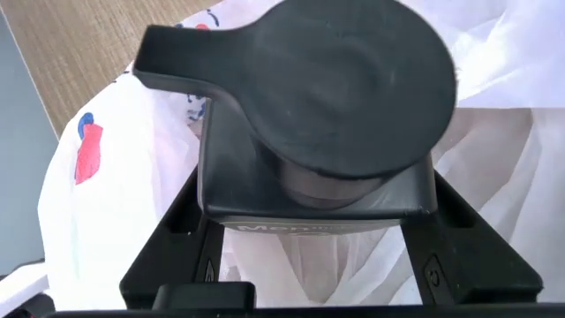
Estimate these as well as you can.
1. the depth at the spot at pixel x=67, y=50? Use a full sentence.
The distance between the lens and the spot at pixel x=67, y=50 is 23.4 centimetres.
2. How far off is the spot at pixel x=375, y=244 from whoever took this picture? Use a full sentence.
The estimated depth of the spot at pixel x=375, y=244 from the camera is 18.7 centimetres.
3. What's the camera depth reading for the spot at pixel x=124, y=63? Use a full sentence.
The distance from the camera to the spot at pixel x=124, y=63 is 23.1 centimetres.
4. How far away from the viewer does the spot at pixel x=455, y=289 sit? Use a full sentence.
Judging by eye, the spot at pixel x=455, y=289 is 7.0 centimetres from the camera.
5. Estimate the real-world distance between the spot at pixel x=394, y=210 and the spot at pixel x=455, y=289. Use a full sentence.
Taking depth into account, the spot at pixel x=394, y=210 and the spot at pixel x=455, y=289 are 2.3 centimetres apart.
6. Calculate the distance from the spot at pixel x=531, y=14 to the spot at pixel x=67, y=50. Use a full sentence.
The estimated distance from the spot at pixel x=67, y=50 to the spot at pixel x=531, y=14 is 31.2 centimetres.
